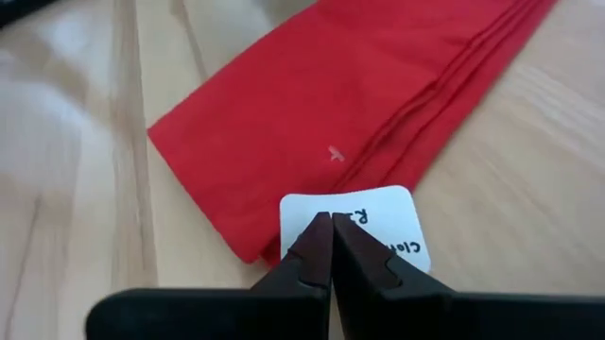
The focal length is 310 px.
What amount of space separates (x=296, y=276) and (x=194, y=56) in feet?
0.658

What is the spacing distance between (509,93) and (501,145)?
2.9cm

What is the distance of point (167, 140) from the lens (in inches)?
6.06

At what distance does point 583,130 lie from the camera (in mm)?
112

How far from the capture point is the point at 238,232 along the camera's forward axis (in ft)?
0.386

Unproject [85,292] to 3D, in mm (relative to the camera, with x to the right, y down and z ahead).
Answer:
(-95, 53, 133)

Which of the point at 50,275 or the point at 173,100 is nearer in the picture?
the point at 50,275

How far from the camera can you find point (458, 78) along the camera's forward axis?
0.137m

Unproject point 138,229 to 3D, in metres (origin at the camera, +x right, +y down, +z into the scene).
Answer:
(-0.078, 0.028, 0.144)

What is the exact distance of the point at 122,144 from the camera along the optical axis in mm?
184

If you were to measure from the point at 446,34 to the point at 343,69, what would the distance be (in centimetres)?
5.3

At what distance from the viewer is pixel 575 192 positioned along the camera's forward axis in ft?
0.334

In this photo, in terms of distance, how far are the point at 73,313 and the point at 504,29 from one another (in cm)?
23.5

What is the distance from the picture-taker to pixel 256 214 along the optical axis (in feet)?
0.397

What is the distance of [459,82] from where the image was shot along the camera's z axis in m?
0.135

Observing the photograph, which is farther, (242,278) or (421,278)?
(242,278)

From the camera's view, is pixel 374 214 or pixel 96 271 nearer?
pixel 374 214

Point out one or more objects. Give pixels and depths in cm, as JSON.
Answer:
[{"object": "white tag", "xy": [397, 227], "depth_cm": 10.5}]
